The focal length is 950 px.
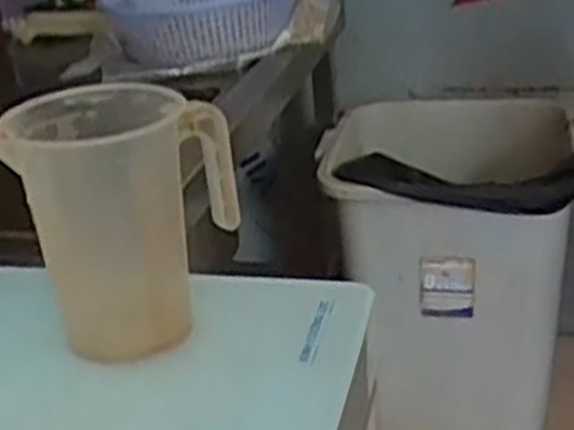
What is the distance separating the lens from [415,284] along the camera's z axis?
4.721 ft

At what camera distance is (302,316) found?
0.538 meters

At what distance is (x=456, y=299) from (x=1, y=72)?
0.773 metres

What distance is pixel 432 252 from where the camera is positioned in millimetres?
1391

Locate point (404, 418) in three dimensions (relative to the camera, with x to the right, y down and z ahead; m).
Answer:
(0.195, 0.338, 1.565)

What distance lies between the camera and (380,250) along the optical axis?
4.630 ft

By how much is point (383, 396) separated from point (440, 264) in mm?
280

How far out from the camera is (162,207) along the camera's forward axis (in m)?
0.485

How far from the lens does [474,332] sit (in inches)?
58.41

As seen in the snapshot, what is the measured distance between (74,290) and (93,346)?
0.107 feet

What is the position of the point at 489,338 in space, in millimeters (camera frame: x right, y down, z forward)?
(319, 195, 1487)

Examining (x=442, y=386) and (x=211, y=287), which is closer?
(x=211, y=287)

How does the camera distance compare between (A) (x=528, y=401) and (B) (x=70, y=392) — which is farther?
(A) (x=528, y=401)

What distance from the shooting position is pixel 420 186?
139.1 cm

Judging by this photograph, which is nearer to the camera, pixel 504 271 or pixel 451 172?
pixel 504 271

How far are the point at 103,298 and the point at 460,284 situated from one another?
1003 mm

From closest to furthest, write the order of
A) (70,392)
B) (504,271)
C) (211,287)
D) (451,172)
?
1. (70,392)
2. (211,287)
3. (504,271)
4. (451,172)

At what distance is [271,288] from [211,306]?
0.039 meters

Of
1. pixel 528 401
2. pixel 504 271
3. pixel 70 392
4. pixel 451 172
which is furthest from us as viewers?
pixel 451 172

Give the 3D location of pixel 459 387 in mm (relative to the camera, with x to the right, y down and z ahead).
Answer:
(282, 283, 1541)

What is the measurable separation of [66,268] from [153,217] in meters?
0.053

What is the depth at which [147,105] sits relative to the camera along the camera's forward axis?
1.665 feet

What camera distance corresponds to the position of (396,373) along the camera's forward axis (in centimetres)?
153.3
